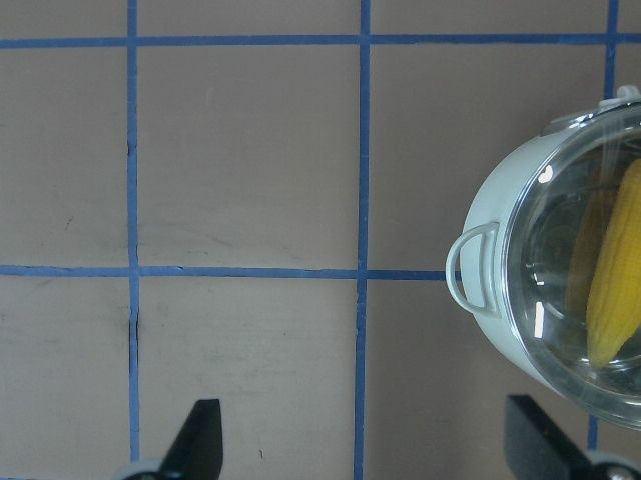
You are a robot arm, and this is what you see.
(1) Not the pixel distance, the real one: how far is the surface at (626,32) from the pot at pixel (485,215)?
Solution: 25.4cm
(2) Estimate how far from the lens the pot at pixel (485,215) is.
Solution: 38.7cm
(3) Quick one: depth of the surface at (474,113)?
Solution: 46.3cm
